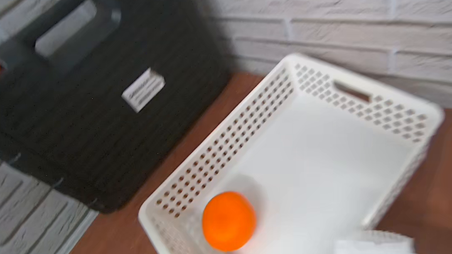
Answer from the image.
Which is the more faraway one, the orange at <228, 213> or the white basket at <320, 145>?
the white basket

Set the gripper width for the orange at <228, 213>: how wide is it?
7 cm

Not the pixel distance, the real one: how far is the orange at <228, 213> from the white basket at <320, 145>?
18 cm

